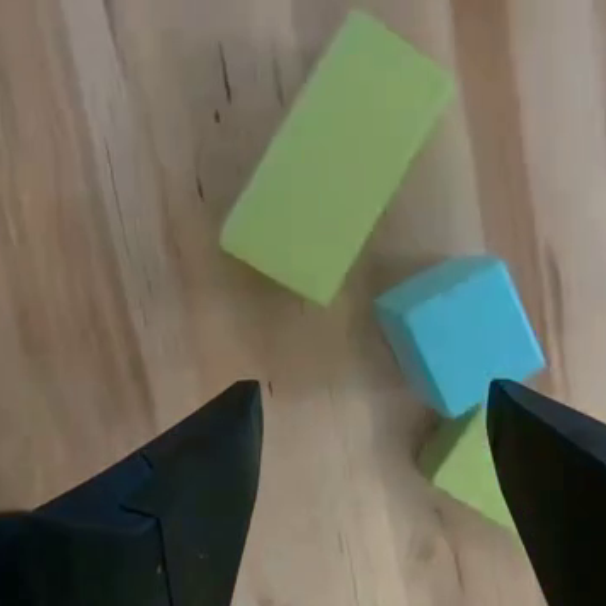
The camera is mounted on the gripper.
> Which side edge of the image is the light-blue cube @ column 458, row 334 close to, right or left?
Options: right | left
right
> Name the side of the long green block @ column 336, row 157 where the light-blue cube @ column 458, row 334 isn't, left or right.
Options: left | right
left
